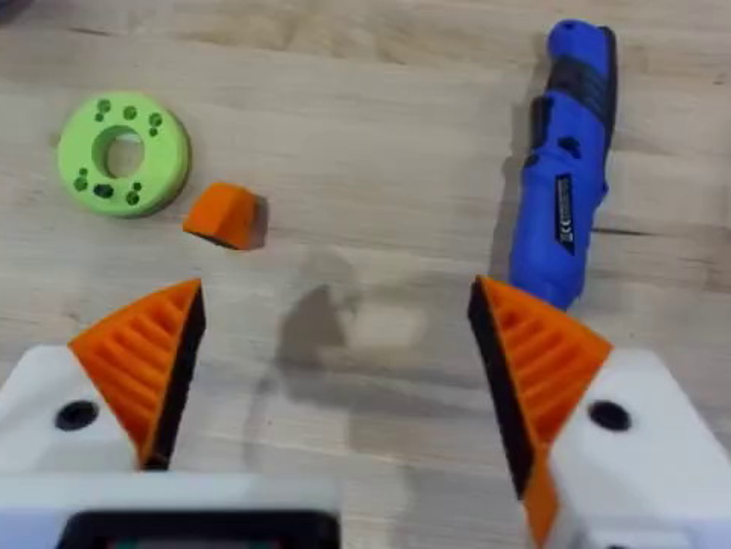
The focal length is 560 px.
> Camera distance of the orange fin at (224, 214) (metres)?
0.323
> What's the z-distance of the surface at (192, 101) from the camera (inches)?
15.8
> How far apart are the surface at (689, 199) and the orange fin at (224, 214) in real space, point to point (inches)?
12.6
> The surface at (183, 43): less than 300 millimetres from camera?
no
